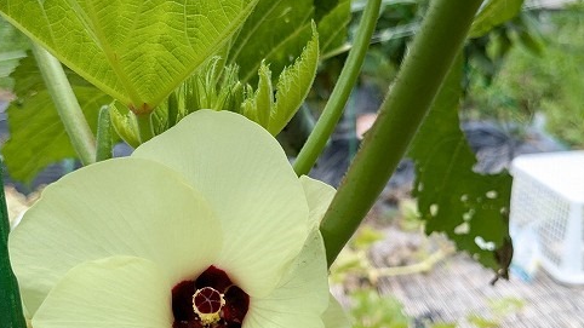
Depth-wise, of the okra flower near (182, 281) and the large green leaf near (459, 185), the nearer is the okra flower.
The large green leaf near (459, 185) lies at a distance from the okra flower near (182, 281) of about 0.15 m.
